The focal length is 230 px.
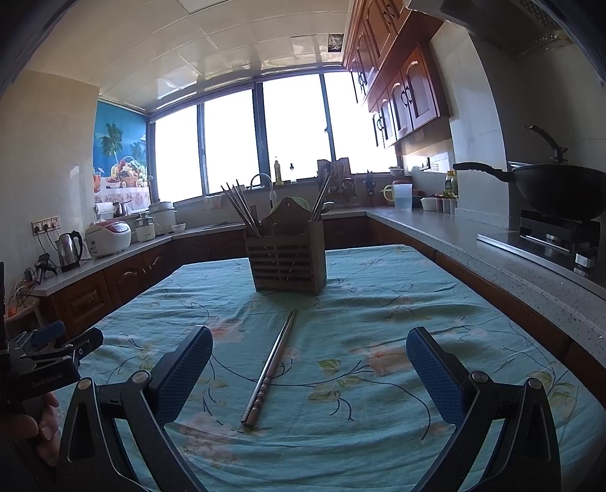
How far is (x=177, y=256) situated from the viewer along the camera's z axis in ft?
4.861

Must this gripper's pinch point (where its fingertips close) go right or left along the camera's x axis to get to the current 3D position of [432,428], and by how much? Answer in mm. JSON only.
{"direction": "right", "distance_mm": 94}

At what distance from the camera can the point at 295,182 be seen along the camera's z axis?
5.938 feet

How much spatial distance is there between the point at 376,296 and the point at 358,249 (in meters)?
0.303

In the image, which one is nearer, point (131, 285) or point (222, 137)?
point (131, 285)

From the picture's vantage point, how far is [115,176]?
1.404m

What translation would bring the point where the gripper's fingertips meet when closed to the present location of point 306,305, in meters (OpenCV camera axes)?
(-0.003, 0.037, 0.241)

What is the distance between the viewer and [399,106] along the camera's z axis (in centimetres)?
105.8

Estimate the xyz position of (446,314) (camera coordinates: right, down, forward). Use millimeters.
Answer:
(190, 75, 273)

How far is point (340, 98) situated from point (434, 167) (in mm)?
1097

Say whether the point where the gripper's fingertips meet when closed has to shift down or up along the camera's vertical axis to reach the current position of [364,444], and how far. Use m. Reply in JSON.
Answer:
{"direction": "down", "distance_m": 0.098}

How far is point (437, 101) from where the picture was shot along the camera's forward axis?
672 mm

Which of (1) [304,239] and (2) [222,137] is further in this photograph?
(2) [222,137]

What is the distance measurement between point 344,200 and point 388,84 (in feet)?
2.959

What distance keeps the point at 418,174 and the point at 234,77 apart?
6.161ft

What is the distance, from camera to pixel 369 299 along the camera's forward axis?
353 mm

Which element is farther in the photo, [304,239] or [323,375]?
[304,239]

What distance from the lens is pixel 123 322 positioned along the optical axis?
33.4 centimetres

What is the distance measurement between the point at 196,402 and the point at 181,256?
1.526 metres

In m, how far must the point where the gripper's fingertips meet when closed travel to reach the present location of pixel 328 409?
0.099

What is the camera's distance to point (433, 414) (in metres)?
0.135

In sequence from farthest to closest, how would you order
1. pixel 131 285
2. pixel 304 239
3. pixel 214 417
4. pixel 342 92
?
pixel 342 92
pixel 131 285
pixel 304 239
pixel 214 417

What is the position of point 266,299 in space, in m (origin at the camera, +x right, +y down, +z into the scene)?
(-0.072, 0.071, 0.406)

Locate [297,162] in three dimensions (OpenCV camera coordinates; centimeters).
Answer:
(-8.9, -82.9, 188.0)

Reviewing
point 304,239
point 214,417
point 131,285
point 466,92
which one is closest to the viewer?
point 214,417

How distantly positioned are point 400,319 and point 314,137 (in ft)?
6.288

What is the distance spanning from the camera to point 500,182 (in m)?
0.500
